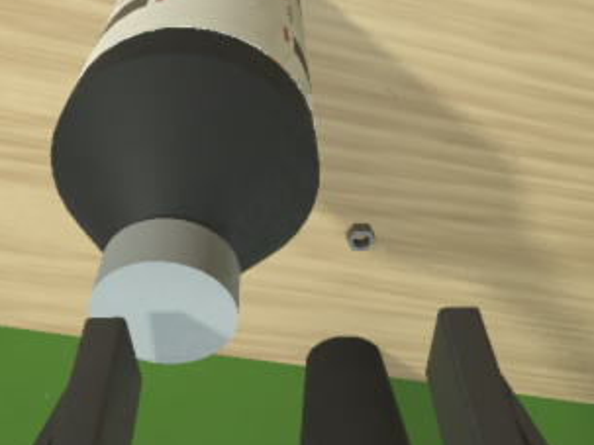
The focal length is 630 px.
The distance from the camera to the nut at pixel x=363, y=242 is 32.4 cm.
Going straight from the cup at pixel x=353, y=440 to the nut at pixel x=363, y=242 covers 9.8 cm.
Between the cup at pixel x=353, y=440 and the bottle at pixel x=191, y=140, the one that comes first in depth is the bottle.
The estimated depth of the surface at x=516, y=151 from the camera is 29.6 cm.
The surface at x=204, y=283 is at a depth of 12.2 cm.
